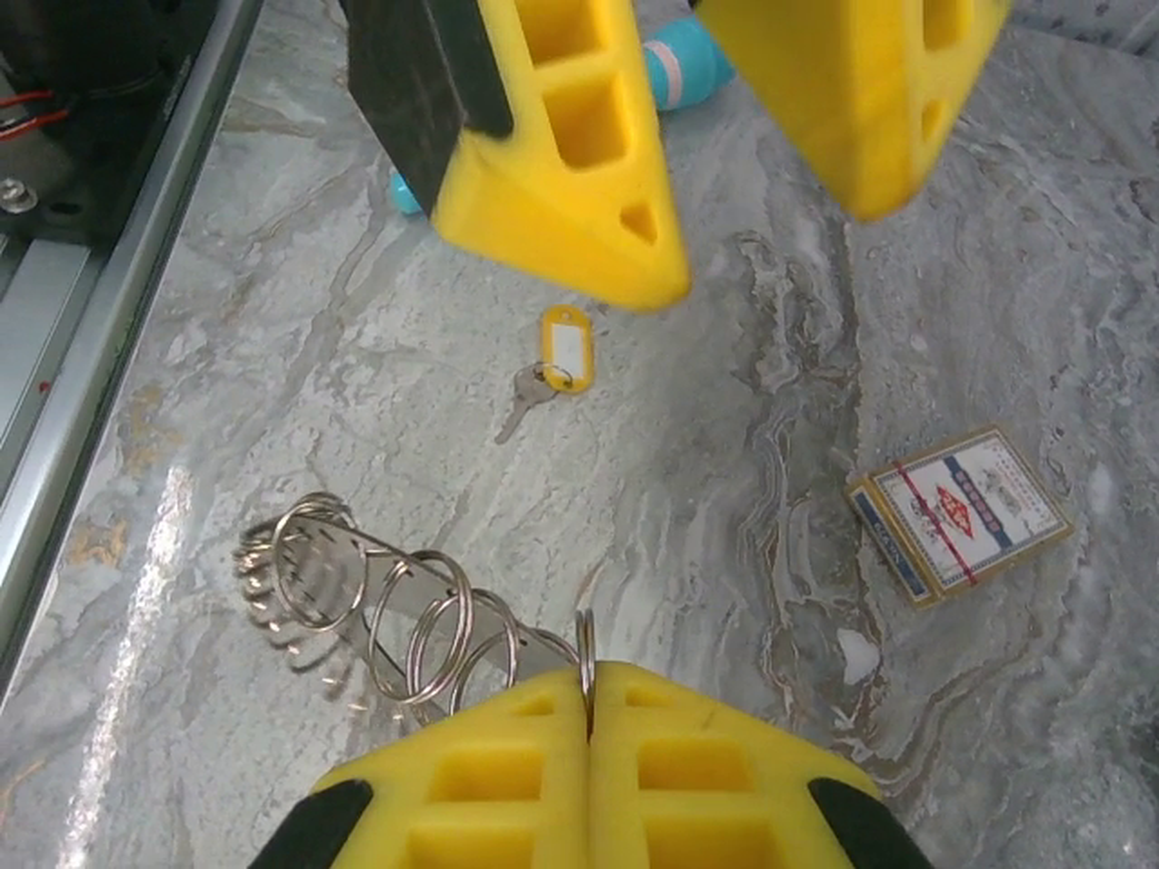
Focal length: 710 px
### Suppose the key at (562, 348) and the card at (958, 516) switched positions. On which side of the key at (562, 348) would the card at (958, 516) then be, left or right?
left

### After trading the spots of the card at (958, 516) and the key at (562, 348), which way would the card at (958, 516) have moved in the picture, left or right?
left

